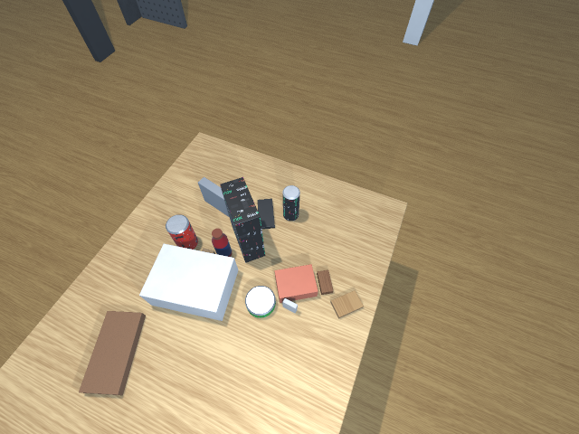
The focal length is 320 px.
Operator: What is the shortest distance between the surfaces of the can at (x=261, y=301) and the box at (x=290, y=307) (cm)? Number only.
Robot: 2.1
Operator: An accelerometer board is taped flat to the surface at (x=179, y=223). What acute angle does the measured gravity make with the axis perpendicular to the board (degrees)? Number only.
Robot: 0
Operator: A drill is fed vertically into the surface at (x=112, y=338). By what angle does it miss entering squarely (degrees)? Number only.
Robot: 0
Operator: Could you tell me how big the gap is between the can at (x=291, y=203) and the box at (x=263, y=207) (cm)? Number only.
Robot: 3.1
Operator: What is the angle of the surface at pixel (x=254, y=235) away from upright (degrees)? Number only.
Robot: 0
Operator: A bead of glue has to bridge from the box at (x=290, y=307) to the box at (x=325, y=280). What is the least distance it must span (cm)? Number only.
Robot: 8.3
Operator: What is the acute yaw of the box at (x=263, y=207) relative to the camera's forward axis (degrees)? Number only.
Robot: 7
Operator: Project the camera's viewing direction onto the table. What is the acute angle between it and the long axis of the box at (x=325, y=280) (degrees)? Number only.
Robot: 10
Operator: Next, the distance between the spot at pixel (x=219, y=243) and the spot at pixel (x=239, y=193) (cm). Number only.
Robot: 16.7
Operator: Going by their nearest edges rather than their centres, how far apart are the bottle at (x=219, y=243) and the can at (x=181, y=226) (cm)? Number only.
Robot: 7.0
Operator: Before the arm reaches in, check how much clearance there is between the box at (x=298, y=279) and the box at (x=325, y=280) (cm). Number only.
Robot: 1.3
